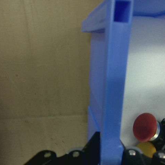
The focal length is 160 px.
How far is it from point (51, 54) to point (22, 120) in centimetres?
12.7

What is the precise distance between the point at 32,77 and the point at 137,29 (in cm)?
17.5

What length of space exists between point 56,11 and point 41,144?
22.6 centimetres

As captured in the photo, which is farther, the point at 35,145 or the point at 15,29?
the point at 35,145

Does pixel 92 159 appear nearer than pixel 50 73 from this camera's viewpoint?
Yes

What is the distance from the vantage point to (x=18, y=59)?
0.26 meters

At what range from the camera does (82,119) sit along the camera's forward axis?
27.9 centimetres

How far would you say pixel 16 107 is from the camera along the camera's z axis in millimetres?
277

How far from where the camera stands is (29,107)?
0.907 feet

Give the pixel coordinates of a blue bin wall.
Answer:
(114, 86)

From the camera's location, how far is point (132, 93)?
0.698ft

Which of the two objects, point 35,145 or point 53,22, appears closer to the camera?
point 53,22

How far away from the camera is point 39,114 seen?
0.28 m

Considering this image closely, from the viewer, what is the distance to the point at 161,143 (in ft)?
0.65

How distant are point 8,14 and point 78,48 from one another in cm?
11.2

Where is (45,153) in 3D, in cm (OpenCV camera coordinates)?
(-2.5, 4.9, 11.1)

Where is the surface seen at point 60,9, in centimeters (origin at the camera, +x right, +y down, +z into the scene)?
(-3.2, -10.7, 23.3)

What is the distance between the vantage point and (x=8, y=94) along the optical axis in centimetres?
27.2
